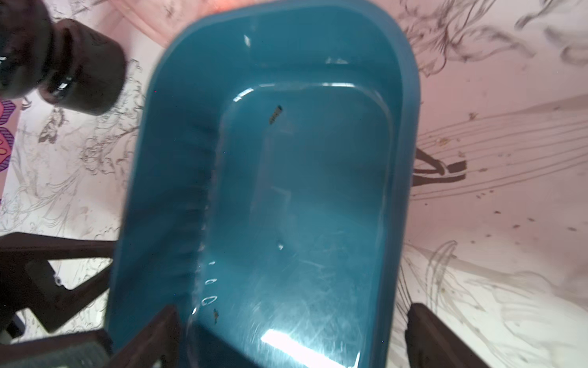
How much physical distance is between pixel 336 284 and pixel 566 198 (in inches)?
4.72

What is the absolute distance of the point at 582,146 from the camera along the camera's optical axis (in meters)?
0.121

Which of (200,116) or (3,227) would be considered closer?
(200,116)

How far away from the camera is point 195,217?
0.215m

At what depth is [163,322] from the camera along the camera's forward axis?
8.7 centimetres

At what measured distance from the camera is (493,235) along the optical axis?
135 millimetres

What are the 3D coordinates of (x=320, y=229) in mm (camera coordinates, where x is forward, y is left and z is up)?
(174, -17, -27)

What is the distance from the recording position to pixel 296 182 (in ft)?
0.604

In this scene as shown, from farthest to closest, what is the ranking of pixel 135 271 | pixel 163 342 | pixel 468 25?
1. pixel 135 271
2. pixel 468 25
3. pixel 163 342

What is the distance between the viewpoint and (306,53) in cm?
15.8

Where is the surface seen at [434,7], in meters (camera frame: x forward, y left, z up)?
(0.153, -0.083, 0.097)

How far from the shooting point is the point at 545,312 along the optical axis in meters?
0.125

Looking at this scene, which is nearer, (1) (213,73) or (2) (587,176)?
(2) (587,176)

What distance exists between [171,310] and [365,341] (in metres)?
0.115

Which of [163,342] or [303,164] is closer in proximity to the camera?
[163,342]

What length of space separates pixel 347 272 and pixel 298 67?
0.413ft

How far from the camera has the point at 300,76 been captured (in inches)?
7.07

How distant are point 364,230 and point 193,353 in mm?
165

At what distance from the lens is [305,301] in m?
0.177

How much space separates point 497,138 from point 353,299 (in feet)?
0.372

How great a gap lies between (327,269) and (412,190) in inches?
2.71

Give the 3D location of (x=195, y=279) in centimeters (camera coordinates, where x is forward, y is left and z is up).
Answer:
(21.9, 8.0, -7.1)

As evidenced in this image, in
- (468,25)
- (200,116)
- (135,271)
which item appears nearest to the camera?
(468,25)
